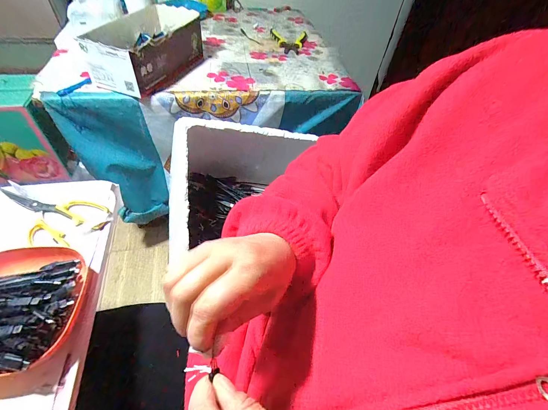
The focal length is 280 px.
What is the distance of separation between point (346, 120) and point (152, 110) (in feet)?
1.623

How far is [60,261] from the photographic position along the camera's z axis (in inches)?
13.52

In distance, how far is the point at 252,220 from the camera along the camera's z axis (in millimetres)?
299

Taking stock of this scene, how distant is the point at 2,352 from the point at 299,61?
2.587 feet

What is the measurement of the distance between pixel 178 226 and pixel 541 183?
0.478 meters

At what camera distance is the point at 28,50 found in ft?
2.216

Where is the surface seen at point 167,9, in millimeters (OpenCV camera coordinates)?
(-255, -466, 668)

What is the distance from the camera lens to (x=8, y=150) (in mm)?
714

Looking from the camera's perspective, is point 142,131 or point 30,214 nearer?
point 30,214

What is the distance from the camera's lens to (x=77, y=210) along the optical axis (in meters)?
0.405

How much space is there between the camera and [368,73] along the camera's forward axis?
4.238 feet

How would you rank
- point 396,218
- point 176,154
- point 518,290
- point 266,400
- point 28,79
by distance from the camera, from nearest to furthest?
point 518,290
point 396,218
point 266,400
point 176,154
point 28,79

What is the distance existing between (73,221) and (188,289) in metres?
0.307

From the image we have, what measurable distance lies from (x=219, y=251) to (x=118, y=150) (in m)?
0.600

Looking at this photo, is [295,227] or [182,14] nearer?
[295,227]

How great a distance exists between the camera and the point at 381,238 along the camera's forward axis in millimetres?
244

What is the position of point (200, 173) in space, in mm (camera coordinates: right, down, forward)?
(-185, -79, 702)

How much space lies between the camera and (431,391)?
0.169 metres

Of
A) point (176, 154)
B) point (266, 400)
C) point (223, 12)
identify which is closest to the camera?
point (266, 400)

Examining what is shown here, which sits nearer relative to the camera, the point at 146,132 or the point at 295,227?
the point at 295,227

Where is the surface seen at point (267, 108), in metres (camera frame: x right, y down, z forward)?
(-0.016, -0.231, 0.666)

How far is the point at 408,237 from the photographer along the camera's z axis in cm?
22.5

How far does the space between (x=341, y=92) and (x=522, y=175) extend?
1.900 ft
